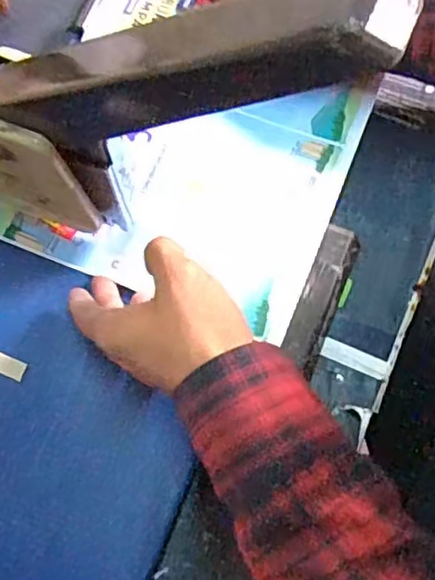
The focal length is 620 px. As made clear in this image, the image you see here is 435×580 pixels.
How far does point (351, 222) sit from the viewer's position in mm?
455

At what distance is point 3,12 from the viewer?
19.85 inches

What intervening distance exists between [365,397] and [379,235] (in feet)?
0.39

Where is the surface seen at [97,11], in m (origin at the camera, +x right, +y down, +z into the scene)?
(-0.093, -0.215, 0.474)

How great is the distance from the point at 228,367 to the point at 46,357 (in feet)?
0.57

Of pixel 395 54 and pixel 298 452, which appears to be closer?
pixel 395 54

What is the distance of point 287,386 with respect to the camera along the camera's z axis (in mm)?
274

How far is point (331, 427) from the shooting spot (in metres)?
0.27

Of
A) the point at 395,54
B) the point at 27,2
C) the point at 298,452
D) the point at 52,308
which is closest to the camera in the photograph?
the point at 395,54

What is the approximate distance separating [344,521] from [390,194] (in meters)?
0.28

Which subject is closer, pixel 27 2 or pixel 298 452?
pixel 298 452

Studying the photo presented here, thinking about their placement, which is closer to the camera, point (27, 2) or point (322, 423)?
point (322, 423)

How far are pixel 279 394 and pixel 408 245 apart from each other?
223 mm

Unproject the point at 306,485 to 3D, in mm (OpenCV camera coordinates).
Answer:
(36, 79, 251)

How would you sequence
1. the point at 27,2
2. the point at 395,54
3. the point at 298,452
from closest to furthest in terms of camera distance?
the point at 395,54, the point at 298,452, the point at 27,2

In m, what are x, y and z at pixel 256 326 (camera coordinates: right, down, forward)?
(0.025, 0.024, 0.404)

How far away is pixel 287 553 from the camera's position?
0.25 metres

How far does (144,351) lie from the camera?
0.29 metres

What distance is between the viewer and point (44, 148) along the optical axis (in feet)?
0.98

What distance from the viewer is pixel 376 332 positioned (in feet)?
1.40

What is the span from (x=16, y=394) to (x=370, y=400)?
0.23 meters

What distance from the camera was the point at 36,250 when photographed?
1.371 ft

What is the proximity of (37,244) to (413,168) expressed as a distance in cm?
28.0
